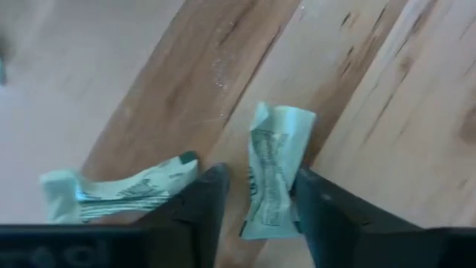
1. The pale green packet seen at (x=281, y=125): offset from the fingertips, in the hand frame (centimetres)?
right: 0.5 / up: 3.0 / back: 1.4
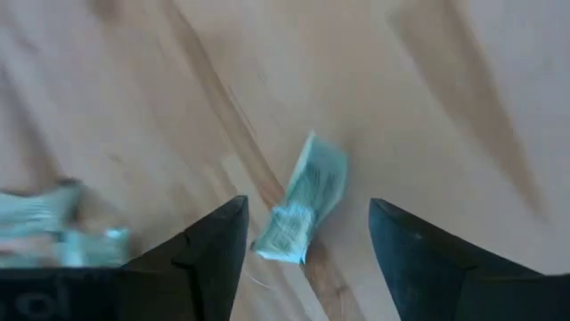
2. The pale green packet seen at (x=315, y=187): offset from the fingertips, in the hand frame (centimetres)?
right: 0.3 / up: 0.0 / forward: 2.4
